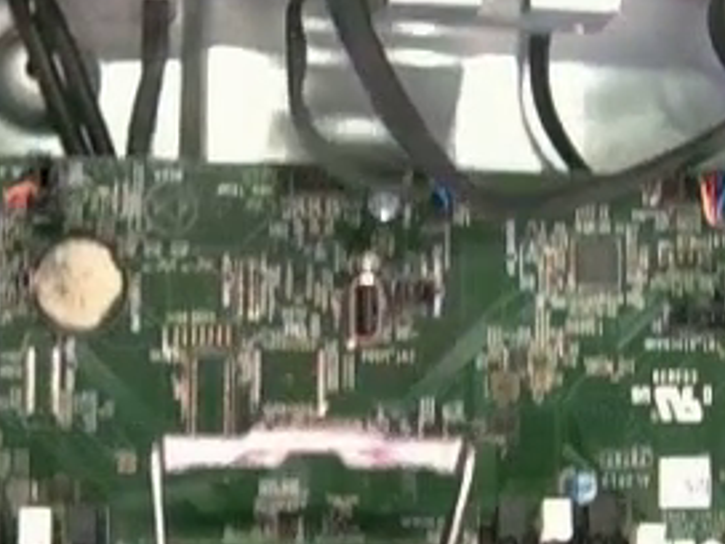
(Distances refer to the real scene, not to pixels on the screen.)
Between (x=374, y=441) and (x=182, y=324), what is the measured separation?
5.3 centimetres

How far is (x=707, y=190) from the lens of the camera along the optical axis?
0.25m

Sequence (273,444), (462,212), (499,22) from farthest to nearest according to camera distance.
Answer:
(462,212) > (273,444) > (499,22)

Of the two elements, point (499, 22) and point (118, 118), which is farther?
point (118, 118)

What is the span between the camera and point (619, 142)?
10.93 inches

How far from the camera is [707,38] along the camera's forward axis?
0.28 metres

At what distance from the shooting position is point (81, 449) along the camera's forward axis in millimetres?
240

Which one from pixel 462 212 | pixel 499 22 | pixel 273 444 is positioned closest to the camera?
pixel 499 22

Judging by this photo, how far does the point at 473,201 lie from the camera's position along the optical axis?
234mm

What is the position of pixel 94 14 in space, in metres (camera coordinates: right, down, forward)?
(-0.067, -0.064, 0.269)

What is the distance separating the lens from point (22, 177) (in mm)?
227

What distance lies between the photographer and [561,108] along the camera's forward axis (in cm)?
27.7

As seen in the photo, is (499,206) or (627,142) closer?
(499,206)

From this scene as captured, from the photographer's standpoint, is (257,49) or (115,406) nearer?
(115,406)

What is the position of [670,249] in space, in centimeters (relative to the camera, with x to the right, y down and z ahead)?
(7.5, -0.5, 26.3)

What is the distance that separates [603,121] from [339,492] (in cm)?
11.7

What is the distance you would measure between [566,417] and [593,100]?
0.272 feet

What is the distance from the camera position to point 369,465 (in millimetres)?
247

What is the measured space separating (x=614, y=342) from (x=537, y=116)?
0.196 feet

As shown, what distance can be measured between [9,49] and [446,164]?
0.389ft

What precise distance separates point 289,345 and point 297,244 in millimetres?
24

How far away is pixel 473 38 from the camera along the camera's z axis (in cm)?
27.7

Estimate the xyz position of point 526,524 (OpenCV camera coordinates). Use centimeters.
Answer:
(3.7, 5.8, 23.9)
